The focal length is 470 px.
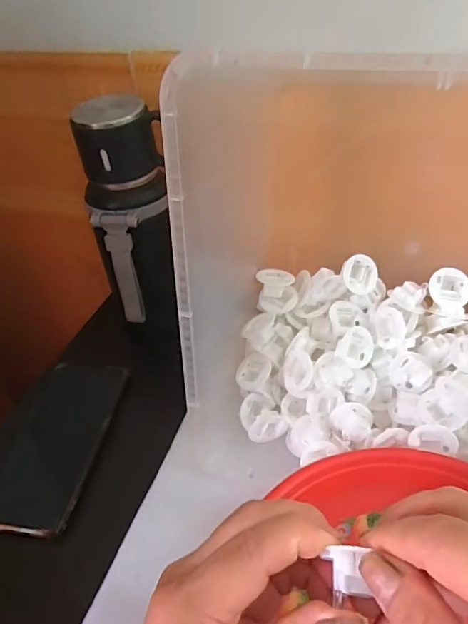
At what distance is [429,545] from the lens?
165 millimetres

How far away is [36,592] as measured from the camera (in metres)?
0.46

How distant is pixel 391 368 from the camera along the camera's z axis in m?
0.38

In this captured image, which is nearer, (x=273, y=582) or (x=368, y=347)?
(x=273, y=582)

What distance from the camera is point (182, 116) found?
252 millimetres

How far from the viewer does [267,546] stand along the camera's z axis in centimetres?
18.4

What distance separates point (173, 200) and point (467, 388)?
230 mm

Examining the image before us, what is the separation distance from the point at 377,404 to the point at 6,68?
835mm

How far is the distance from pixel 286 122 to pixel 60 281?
827 millimetres

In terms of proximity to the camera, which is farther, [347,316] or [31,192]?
[31,192]

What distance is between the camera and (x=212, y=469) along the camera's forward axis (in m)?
0.37

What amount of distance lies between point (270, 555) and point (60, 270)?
981mm

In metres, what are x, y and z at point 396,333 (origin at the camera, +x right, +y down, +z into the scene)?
(0.128, 0.017, 0.372)

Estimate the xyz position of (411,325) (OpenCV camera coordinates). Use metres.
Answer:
(0.145, 0.011, 0.387)

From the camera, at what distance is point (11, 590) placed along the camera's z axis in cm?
44.4

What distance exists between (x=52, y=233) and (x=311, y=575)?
974mm

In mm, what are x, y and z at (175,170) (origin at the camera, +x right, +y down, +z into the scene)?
(-33, -78, 261)

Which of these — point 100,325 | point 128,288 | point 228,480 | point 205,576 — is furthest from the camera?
point 100,325

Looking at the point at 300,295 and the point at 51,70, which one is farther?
the point at 51,70

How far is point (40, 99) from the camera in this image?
884mm

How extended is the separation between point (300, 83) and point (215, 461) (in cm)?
29.5

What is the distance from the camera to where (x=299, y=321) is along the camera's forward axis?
420mm

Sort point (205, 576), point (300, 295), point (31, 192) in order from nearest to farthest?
point (205, 576) < point (300, 295) < point (31, 192)
